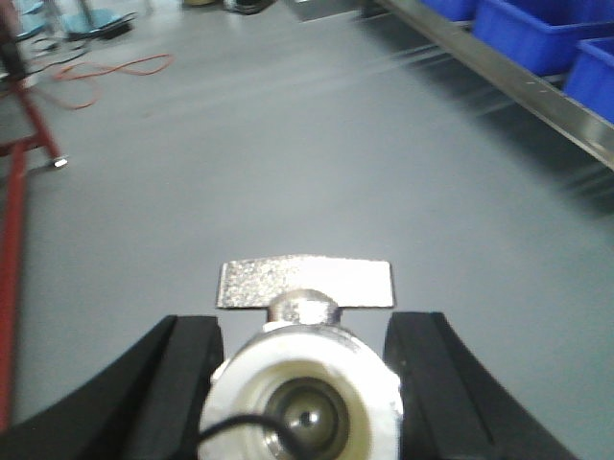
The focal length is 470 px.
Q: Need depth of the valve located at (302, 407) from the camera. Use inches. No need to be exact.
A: Around 4 inches.
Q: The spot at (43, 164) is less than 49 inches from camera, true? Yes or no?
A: No.
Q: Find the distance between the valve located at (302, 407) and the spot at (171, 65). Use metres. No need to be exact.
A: Straight line: 2.44 metres.
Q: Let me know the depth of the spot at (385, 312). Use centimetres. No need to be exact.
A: Roughly 122 centimetres from the viewpoint.
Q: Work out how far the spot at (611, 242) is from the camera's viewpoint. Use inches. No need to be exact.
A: Maybe 59 inches.
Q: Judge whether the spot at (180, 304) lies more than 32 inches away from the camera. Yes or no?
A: Yes.
